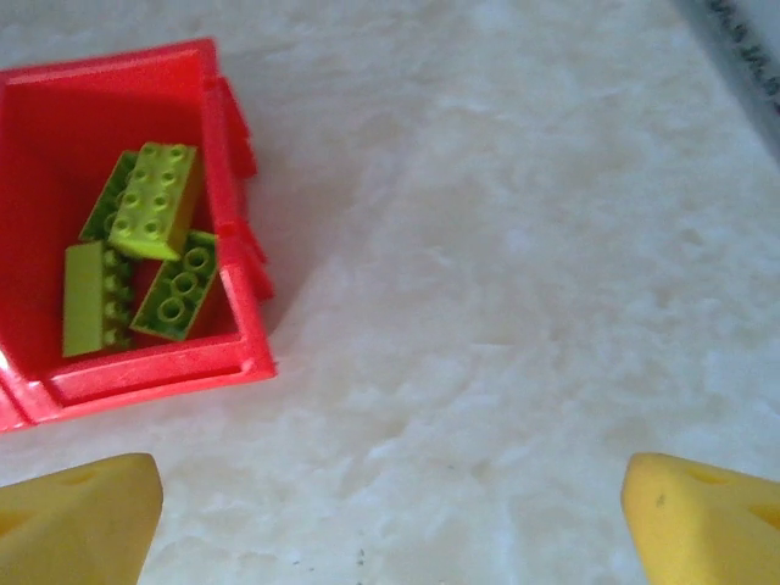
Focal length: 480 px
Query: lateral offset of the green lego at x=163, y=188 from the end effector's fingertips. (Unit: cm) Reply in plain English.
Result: The left/right displacement of the green lego at x=163, y=188 relative to the tool tip is 12.4 cm left.
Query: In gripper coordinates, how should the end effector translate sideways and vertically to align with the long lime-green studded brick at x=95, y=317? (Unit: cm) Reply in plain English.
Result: The alignment correction needed for the long lime-green studded brick at x=95, y=317 in the end effector's frame is 15.3 cm left and 4.4 cm down.
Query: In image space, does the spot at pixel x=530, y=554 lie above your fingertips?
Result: No.
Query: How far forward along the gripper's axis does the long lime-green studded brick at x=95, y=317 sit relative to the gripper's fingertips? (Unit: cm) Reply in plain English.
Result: The forward distance from the fingertips along the gripper's axis to the long lime-green studded brick at x=95, y=317 is 14.9 cm.
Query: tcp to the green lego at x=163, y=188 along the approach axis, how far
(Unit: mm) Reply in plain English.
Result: The remaining forward travel before the fingers are even with the green lego at x=163, y=188 is 193 mm.
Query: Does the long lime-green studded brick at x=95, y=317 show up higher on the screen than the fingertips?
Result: Yes.
